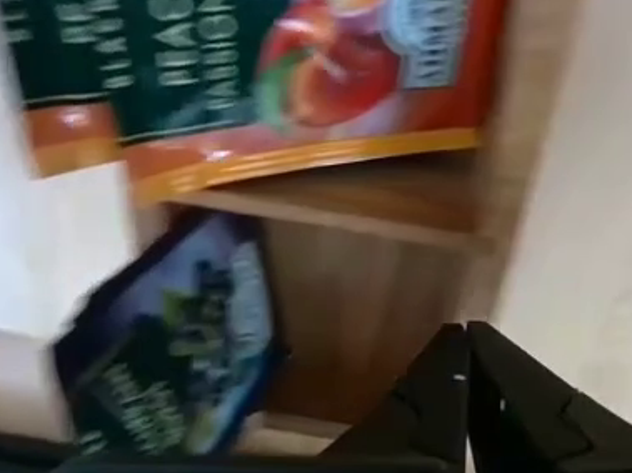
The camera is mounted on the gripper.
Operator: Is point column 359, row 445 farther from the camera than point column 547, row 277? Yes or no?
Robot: No
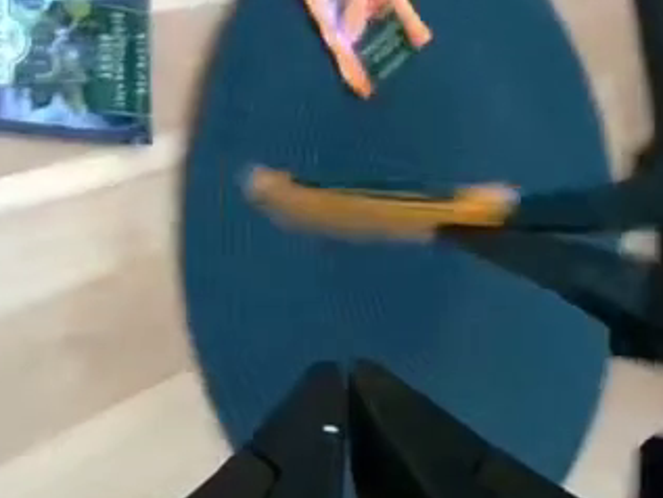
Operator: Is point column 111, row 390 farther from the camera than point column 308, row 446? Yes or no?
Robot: Yes
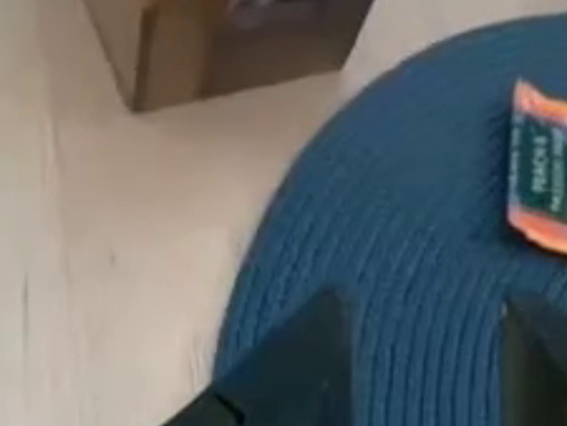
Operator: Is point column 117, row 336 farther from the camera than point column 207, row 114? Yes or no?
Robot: No
